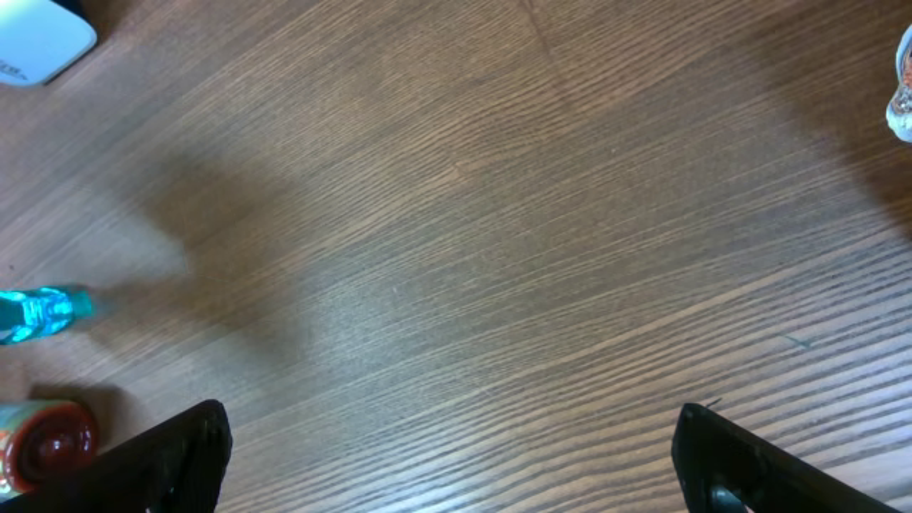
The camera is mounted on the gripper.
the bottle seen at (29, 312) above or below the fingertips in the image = above
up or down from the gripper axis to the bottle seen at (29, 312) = down
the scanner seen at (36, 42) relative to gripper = 29 cm to the left / 7 cm up / 28 cm forward
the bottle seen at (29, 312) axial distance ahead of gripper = 21 cm
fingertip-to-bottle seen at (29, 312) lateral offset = 31 cm to the left
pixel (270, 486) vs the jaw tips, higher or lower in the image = lower
